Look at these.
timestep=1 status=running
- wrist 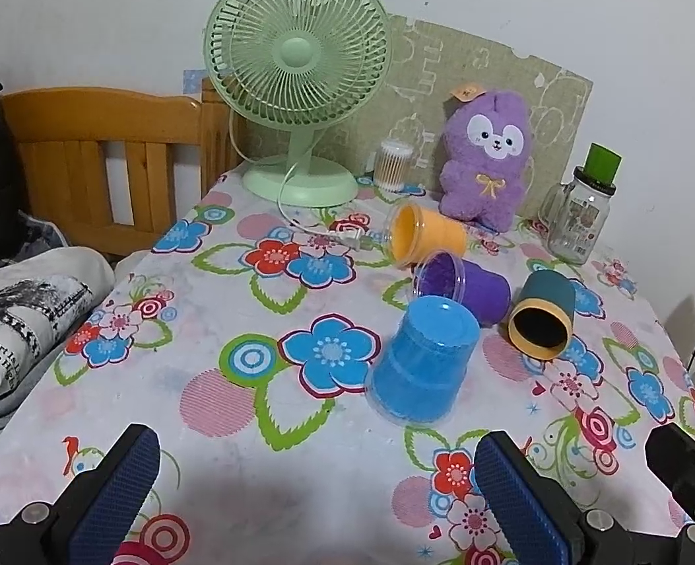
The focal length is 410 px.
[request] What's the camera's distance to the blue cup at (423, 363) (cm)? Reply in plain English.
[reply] I'd estimate 25.9 centimetres.
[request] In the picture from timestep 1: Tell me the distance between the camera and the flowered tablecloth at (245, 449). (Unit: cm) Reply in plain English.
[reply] The flowered tablecloth at (245, 449) sits about 24.8 centimetres away.
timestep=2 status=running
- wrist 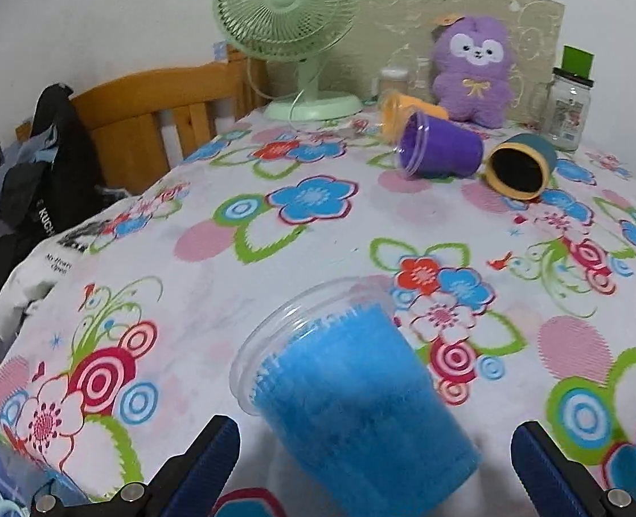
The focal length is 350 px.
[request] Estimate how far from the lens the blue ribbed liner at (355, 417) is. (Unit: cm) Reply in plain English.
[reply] About 10.0 centimetres.
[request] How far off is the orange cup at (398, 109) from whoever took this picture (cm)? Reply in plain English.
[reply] Approximately 38.7 centimetres.
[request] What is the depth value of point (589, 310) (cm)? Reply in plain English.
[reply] Its depth is about 19.3 centimetres.
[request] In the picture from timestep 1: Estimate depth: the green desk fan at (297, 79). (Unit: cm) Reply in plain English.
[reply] The green desk fan at (297, 79) sits about 41.8 centimetres away.
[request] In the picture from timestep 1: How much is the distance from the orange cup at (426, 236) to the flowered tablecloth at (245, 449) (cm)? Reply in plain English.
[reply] I get 28.5 centimetres.
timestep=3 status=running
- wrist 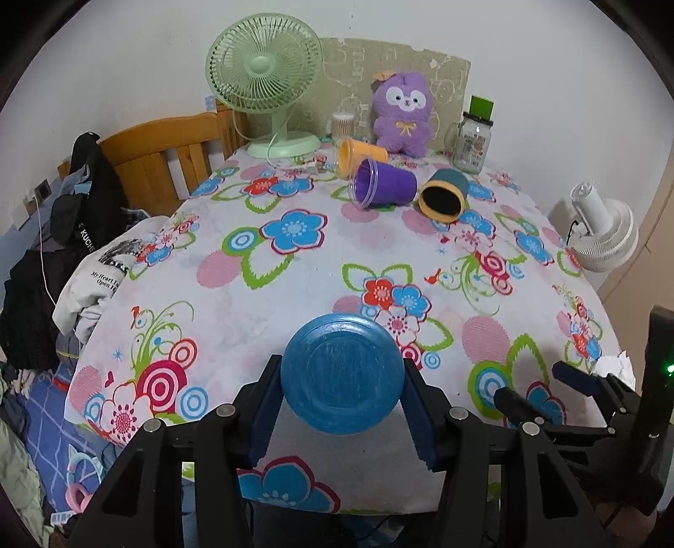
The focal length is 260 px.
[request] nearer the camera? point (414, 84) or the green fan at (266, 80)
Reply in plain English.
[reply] The nearer one is the green fan at (266, 80).
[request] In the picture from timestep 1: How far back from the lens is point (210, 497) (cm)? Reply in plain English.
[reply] 21.4 centimetres from the camera.
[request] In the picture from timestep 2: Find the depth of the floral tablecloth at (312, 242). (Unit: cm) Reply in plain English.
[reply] Close to 27.2 centimetres.
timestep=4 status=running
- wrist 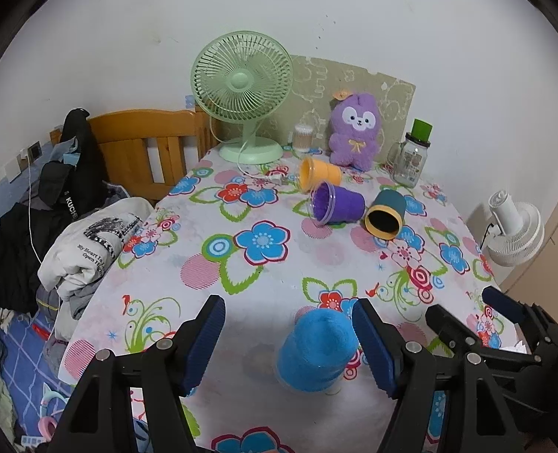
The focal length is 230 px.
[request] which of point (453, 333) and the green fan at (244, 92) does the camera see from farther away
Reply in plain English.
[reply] The green fan at (244, 92) is further away.
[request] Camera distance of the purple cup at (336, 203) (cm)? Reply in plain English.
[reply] Close to 34.5 centimetres.
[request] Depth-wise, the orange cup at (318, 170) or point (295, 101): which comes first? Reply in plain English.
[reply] Going with the orange cup at (318, 170).
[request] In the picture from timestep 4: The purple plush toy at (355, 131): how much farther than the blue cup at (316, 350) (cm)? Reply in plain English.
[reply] The purple plush toy at (355, 131) is farther by 38.2 centimetres.
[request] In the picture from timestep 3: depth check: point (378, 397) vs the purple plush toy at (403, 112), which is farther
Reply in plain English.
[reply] The purple plush toy at (403, 112) is further away.
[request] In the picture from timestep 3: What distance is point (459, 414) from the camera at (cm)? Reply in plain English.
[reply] Roughly 7.1 centimetres from the viewpoint.
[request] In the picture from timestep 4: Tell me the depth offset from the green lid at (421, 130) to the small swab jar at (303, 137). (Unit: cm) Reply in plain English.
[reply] 15.5 centimetres behind.
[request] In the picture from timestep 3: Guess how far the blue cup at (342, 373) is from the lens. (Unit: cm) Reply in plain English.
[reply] 10.1 centimetres or so.
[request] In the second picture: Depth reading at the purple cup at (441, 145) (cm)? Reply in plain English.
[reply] Its depth is about 31.3 centimetres.
